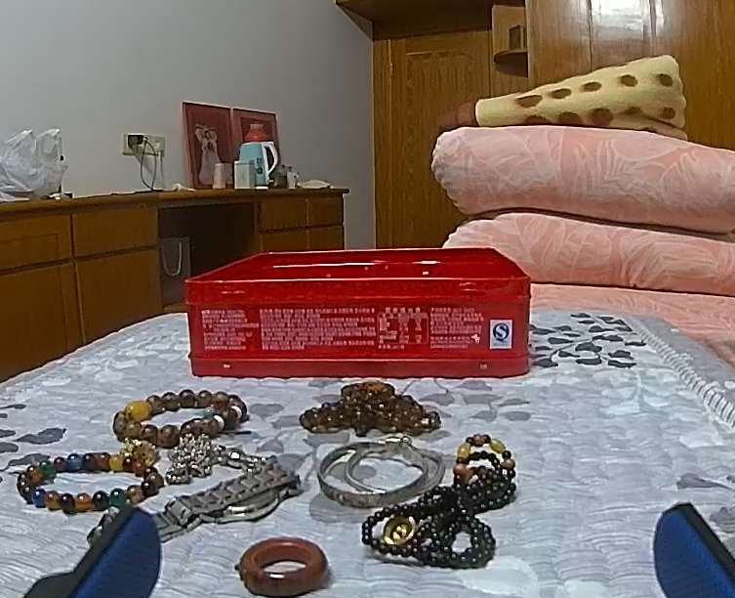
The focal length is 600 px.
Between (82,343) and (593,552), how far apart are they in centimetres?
186.5

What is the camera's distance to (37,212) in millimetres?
1594

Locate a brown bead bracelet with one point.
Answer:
[178, 417]

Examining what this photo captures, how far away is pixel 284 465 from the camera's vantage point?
27.6cm

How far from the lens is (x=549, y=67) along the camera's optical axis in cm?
330.3

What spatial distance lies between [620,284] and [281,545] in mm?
1025

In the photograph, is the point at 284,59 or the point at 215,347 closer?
the point at 215,347

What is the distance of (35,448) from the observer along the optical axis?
291 mm

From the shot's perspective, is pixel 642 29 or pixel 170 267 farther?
pixel 642 29

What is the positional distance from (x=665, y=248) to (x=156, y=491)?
103.3 cm

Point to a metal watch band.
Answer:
(226,497)

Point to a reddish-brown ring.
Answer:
[285, 566]

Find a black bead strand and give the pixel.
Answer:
[441,525]

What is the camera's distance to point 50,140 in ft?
5.747

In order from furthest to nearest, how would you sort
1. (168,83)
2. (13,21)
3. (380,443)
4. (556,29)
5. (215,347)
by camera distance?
(556,29) → (168,83) → (13,21) → (215,347) → (380,443)

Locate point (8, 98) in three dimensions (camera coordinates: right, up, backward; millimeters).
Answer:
(-1340, 764, -1858)

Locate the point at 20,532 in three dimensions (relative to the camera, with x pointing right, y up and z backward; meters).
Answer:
(-0.145, -0.091, -0.203)

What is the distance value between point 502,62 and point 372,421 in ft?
12.525

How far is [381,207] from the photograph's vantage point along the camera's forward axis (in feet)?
14.621

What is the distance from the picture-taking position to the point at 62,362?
1.541 feet

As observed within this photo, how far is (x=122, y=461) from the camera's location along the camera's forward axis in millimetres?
269

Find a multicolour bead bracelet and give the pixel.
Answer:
[85, 481]
